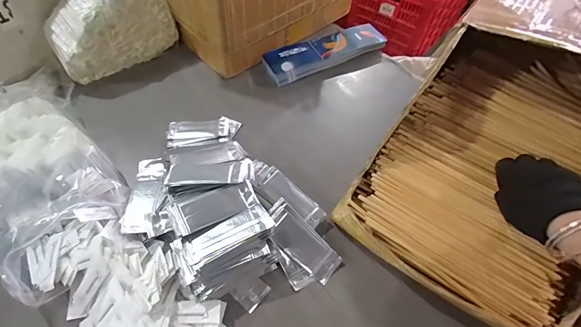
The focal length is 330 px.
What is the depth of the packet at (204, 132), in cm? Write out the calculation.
Endpoints: (166, 136), (240, 127)
Real size ≈ 14.9 cm
Size in the image = √((240 - 166)² + (136 - 127)²) = 75 px
Distance = focal length · real size / size in the image = 330 · 14.9 / 75 = 65.6 cm
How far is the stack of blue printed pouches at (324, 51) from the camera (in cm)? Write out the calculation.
Endpoints: (268, 72), (378, 31)
Real size ≈ 26.9 cm
Size in the image = √((378 - 268)² + (72 - 31)²) = 117 px
Distance = focal length · real size / size in the image = 330 · 26.9 / 117 = 75.9 cm
